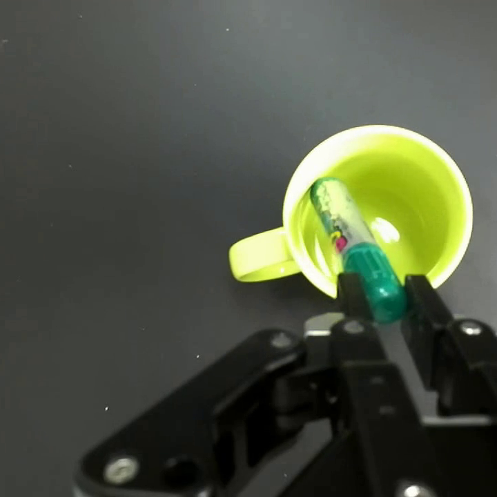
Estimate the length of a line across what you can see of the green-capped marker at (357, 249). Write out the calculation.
Real size ≈ 1.5 cm
Endpoints: (341, 259), (374, 240)
Apparent size = √((374 - 341)² + (259 - 240)²) = 38 px
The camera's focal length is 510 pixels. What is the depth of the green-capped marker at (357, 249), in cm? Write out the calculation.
Distance from the camera = focal length × real size / apparent size = 510 × 1.5 / 38 = 20.1 cm
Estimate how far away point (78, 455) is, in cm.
33.4
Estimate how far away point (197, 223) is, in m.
0.34
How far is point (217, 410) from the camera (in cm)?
9.6
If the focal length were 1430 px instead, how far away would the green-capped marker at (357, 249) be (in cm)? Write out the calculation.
Distance from the camera = focal length × real size / apparent size = 1430 × 1.5 / 38 = 56.4 cm
